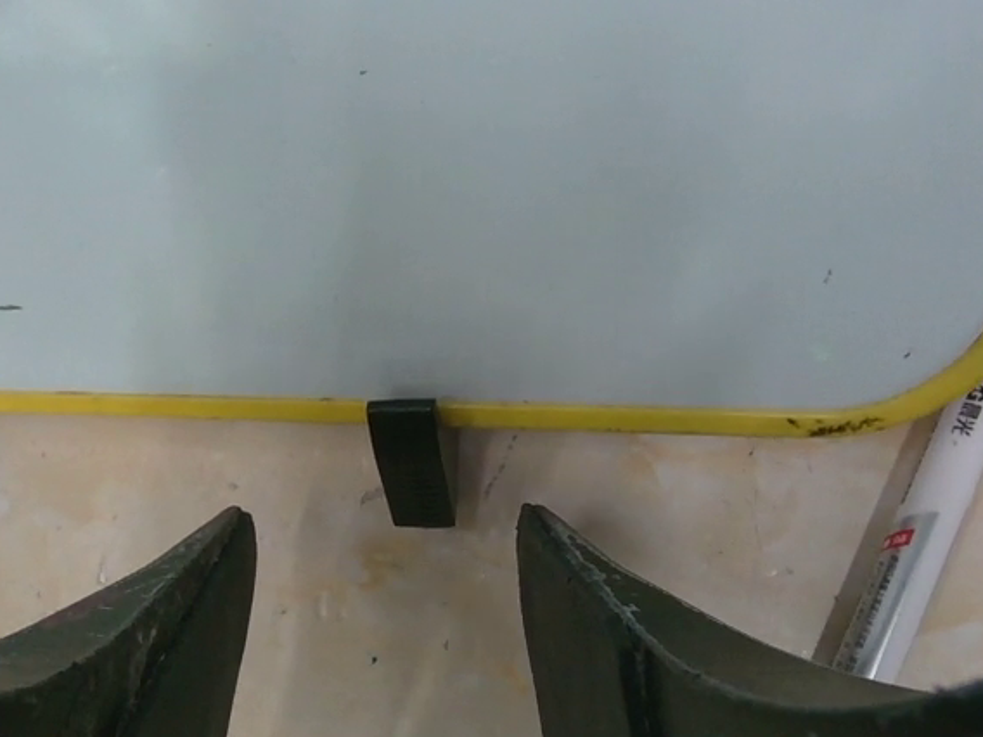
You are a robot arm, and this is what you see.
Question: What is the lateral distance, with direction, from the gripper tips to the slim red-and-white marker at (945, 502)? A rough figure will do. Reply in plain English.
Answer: Maybe 10 centimetres to the right.

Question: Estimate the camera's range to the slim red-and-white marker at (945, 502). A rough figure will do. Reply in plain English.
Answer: The slim red-and-white marker at (945, 502) sits about 14 centimetres away.

